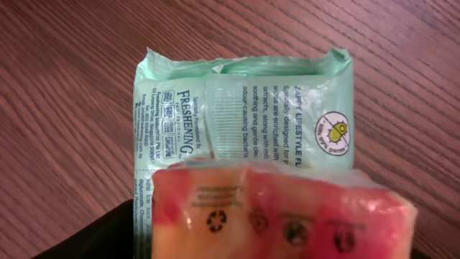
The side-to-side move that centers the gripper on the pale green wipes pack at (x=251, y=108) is 7 mm right.
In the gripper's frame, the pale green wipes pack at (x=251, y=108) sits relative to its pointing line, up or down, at 47 mm up.
